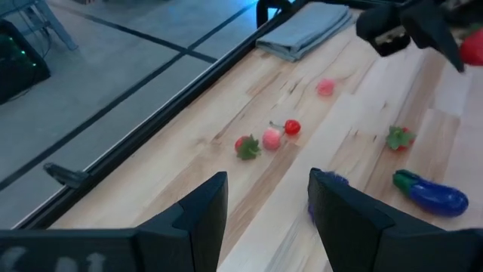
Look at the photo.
<question>Should the robot move its gripper left or right to line up with the small strawberry @ (400, 139)?</question>
<answer>right</answer>
<question>With respect to the image's vertical axis, is the small strawberry @ (400, 139) displaced down or up from the eggplant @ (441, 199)?</question>
<answer>up</answer>
<question>Horizontally, does moving the gripper right lead away from the eggplant? (Y/N)</question>
<answer>N</answer>
